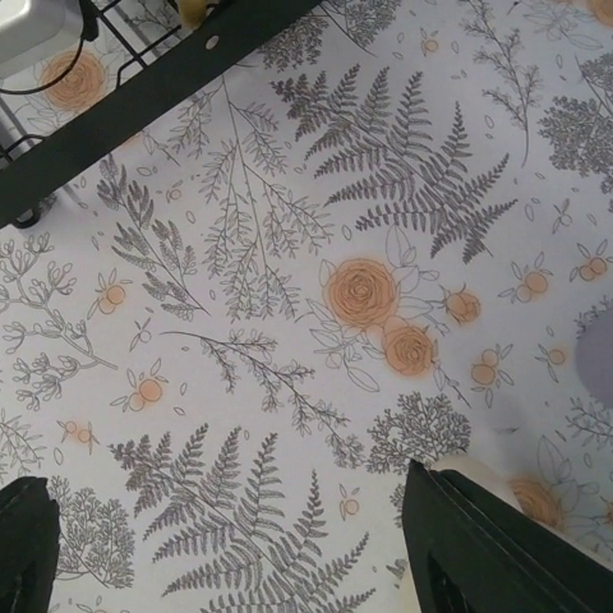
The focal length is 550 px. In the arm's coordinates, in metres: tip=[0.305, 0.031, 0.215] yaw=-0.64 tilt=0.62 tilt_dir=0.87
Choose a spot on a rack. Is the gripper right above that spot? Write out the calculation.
Rack: at (24, 162)
Where the gripper would land: (233, 442)
Error right in the image ~ -0.097 m
Error up in the image ~ 0.131 m
Image right, in the arm's axes = (cos(yaw), sin(yaw)) = (cos(-0.64), sin(-0.64)) = (0.802, -0.597)
Image up, in the arm's axes = (-sin(yaw), cos(yaw)) = (0.597, 0.802)
Move = error right * image right + error up * image up = -0.097 * (0.802, -0.597) + 0.131 * (0.597, 0.802) = (0.000, 0.163) m
New position = tip + move = (0.305, 0.031) + (0.000, 0.163) = (0.305, 0.194) m
Distance to move = sqrt(0.000**2 + 0.163**2) = 0.163 m
Lined up (within 0.02 m)? 0.163 >= 0.02, so no
